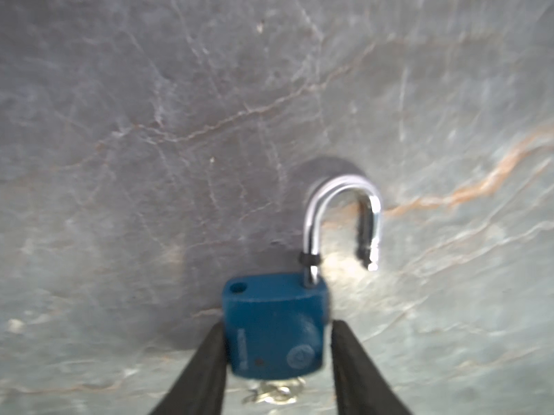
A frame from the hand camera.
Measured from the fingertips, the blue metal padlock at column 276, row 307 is 2.2 cm away.
